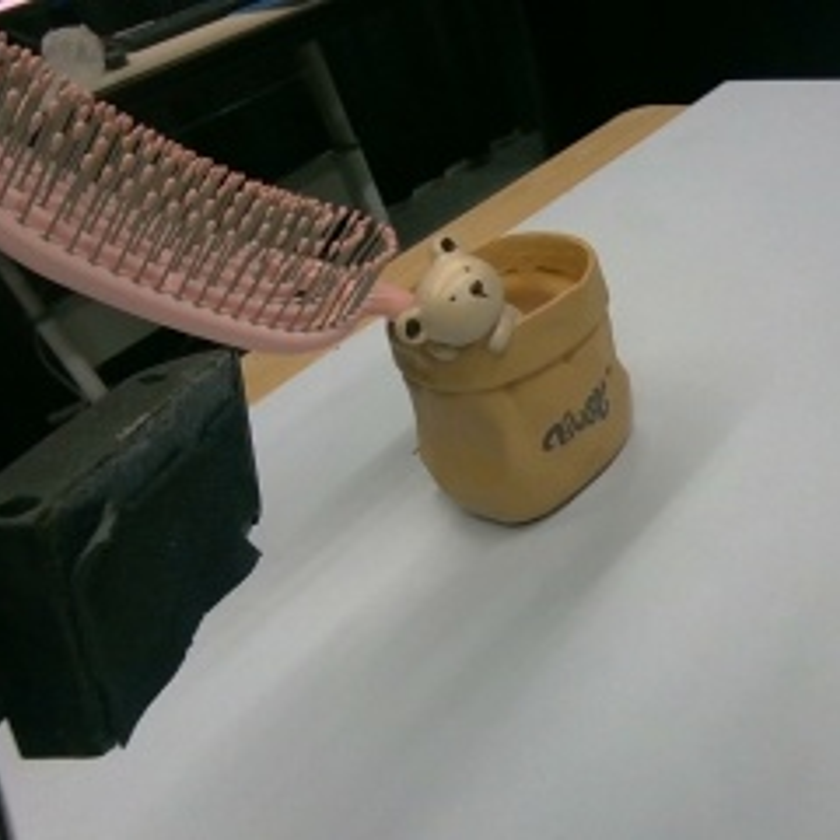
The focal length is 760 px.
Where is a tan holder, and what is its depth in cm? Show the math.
Position in the image: (523, 407)
Endpoints: (415, 407), (614, 352)
Size in the image = √((614 - 415)² + (407 - 352)²) = 206 px
Physical size ≈ 7.3 cm
Depth = focal length · physical size / size in the image = 760 · 7.3 / 206 = 26.9 cm
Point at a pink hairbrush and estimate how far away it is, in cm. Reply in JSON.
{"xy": [208, 253], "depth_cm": 19.0}
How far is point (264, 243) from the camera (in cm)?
20.5
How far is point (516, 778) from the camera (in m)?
0.205
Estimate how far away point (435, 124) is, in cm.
227.2
